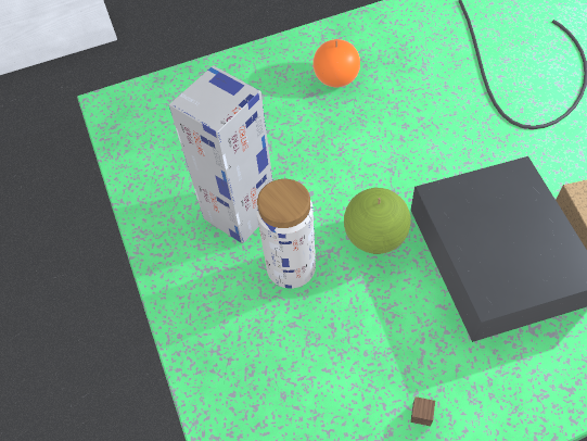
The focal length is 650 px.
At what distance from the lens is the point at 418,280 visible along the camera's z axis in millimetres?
786

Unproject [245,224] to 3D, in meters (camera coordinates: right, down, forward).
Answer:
(-0.059, 0.005, 0.804)

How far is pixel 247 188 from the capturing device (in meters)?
0.761

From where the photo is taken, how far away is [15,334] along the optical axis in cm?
143.7

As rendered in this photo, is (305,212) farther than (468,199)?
No

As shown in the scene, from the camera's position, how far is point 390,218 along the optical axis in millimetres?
753

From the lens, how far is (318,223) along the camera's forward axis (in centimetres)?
83.8

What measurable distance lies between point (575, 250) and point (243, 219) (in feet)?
1.275

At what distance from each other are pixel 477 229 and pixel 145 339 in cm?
88.0

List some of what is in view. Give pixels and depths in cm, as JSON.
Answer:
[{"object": "cube", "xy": [422, 411], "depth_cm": 67.9}]

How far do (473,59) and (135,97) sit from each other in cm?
51.3

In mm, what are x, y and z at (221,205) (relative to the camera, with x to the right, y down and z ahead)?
(-85, -17, 777)

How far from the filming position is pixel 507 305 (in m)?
0.704

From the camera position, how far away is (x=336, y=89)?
3.163 feet

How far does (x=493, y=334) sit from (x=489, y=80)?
16.04 inches

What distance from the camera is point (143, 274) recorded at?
811 millimetres

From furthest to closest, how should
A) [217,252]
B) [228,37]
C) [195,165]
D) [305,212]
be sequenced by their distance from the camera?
[228,37]
[217,252]
[195,165]
[305,212]

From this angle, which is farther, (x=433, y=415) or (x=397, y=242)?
(x=397, y=242)
